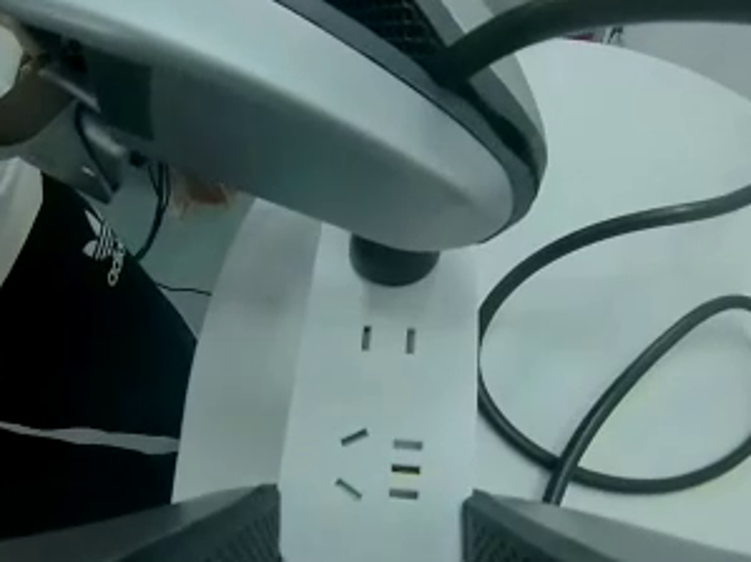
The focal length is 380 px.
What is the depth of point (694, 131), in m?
0.21
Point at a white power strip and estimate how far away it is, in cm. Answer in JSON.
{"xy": [372, 435], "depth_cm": 9.2}
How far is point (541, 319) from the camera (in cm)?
16.0
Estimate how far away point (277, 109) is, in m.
0.06
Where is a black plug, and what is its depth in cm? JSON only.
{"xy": [395, 262], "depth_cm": 10.8}
